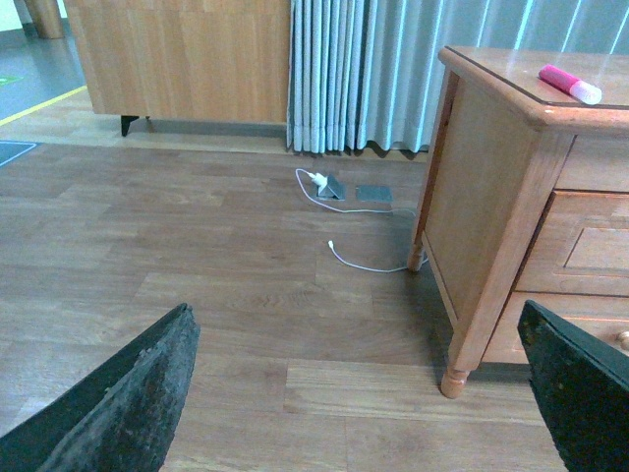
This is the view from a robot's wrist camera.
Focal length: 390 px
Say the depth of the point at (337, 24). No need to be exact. ~1.30m
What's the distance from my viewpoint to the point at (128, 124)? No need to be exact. ~1.67m
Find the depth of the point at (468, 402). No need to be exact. ~0.69m
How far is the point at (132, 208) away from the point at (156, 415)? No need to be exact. ~1.21m
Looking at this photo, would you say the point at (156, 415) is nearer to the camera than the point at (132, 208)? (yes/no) Yes
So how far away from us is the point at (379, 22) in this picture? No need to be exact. ~1.32m
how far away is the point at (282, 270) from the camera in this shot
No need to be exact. ~0.98m
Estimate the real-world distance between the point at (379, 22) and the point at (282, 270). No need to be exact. ~0.94m
